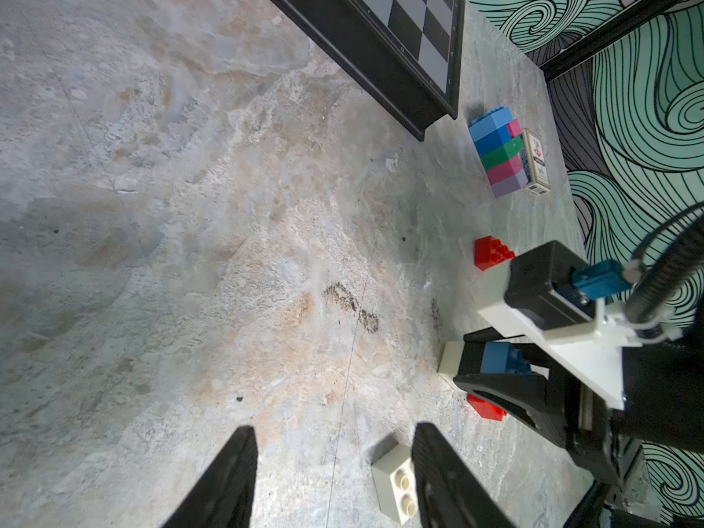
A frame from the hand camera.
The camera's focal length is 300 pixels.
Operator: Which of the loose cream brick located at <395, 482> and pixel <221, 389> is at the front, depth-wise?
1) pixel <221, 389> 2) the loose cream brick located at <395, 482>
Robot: 1
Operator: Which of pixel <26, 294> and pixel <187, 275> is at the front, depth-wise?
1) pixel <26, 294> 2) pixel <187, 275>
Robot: 1
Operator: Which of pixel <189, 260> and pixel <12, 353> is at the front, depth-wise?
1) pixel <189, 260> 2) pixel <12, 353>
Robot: 2
